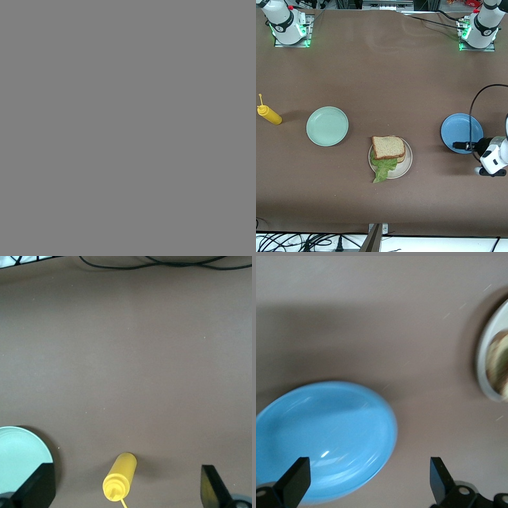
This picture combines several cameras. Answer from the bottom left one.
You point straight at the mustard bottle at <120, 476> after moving 3.2 cm left and 14.0 cm down.
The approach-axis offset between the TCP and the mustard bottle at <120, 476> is 25.8 cm.
